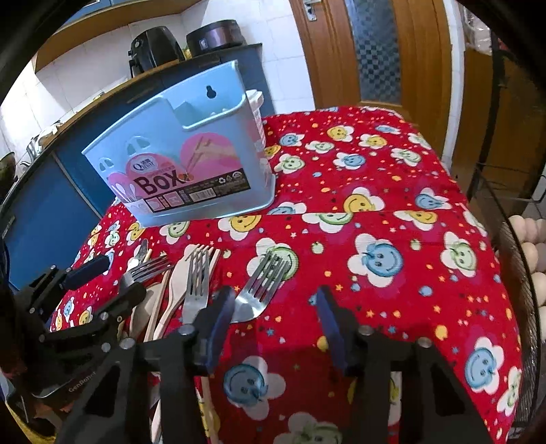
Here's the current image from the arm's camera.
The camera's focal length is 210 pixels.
Input: What's the real length of the metal fork at column 255, row 296, longest dimension?
[A] 1.2 inches [B] 2.2 inches
Output: B
Input: What's the length of the vector from the metal fork at column 255, row 296 to the blue bin at column 186, row 156?
[A] 5.0 inches [B] 1.1 inches [C] 2.3 inches
Output: A
